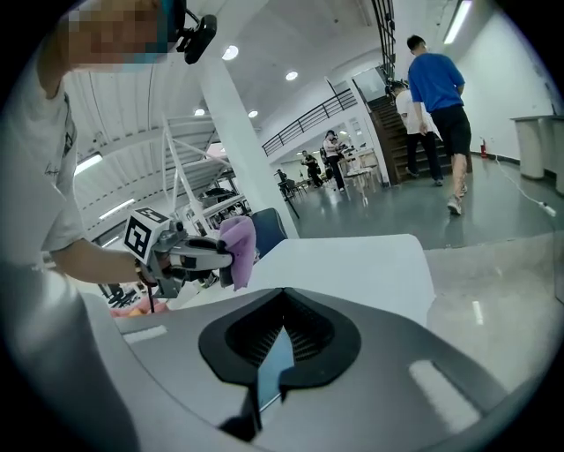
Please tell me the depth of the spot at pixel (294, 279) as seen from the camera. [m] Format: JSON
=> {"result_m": 0.419}
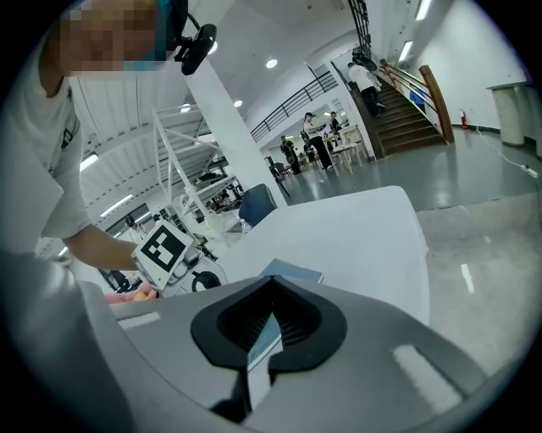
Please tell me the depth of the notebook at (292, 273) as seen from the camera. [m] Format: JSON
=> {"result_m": 0.266}
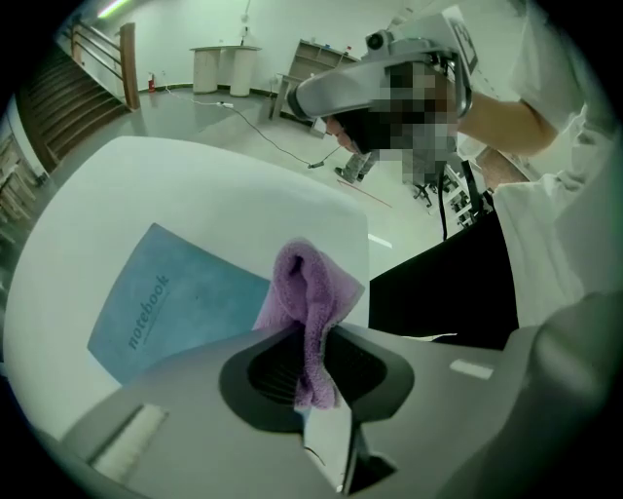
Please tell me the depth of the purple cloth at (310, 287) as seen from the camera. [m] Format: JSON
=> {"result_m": 0.096}
